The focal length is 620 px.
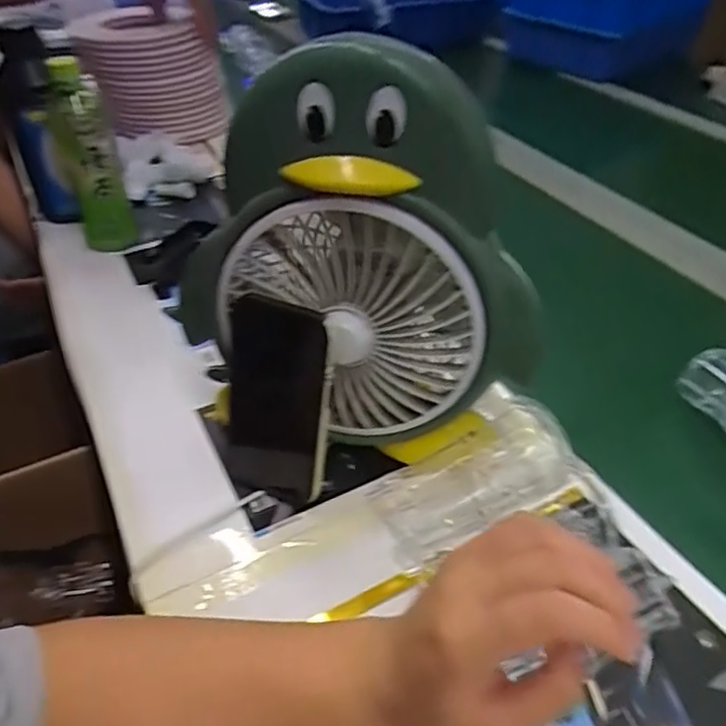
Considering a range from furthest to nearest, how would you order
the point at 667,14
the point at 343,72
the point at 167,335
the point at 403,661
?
1. the point at 667,14
2. the point at 167,335
3. the point at 343,72
4. the point at 403,661

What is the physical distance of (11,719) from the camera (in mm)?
308

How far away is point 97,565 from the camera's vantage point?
29.06 inches

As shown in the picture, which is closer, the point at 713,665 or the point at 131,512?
the point at 713,665

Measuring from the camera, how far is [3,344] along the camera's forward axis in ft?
3.892

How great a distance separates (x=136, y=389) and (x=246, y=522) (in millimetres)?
194

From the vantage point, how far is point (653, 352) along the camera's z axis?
0.735 metres

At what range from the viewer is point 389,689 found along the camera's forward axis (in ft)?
0.898

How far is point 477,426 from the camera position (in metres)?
0.454

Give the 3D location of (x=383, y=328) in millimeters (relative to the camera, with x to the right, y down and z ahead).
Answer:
(14, -23, 412)

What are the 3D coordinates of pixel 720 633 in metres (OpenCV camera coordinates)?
(0.224, 0.170, 0.389)

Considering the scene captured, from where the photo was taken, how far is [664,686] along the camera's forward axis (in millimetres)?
366

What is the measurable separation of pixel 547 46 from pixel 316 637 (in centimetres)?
128.8

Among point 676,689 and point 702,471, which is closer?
point 676,689

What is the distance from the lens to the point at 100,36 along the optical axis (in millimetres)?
971

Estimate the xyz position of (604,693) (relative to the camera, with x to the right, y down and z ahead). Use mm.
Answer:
(142, 194, 364)

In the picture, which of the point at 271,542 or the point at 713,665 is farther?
the point at 271,542

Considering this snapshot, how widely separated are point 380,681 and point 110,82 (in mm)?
1044

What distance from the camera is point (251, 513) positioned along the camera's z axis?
0.462 metres

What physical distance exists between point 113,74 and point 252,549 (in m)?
0.893

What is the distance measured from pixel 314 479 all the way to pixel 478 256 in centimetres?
20.3

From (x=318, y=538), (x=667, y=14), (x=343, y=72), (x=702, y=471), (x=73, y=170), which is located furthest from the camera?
(x=667, y=14)

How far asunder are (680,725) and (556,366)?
0.454 metres
